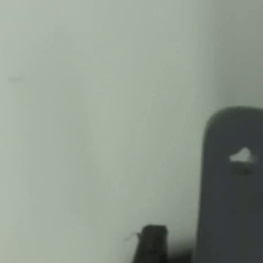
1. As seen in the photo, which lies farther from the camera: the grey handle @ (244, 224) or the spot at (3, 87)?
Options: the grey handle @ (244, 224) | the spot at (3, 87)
the spot at (3, 87)
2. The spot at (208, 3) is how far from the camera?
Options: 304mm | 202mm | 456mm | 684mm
202mm
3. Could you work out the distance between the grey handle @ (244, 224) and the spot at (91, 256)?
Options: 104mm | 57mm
104mm
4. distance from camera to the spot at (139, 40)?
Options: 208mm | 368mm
208mm
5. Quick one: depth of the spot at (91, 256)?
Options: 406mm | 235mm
235mm
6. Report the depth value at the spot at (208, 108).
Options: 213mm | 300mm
213mm
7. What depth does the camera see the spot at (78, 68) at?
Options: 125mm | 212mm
212mm
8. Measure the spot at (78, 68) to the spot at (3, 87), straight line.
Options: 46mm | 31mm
31mm
